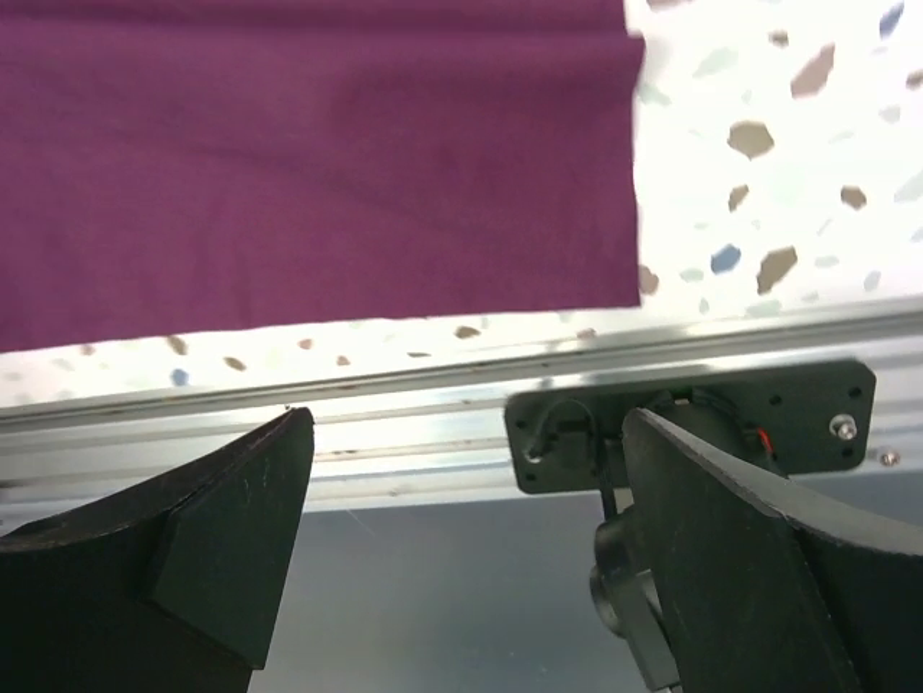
[INFO] TCP to the cloth seen at (x=222, y=165) along tool axis: 17.9 centimetres
[INFO] the cloth seen at (x=222, y=165) side relative to gripper (left/right): Left
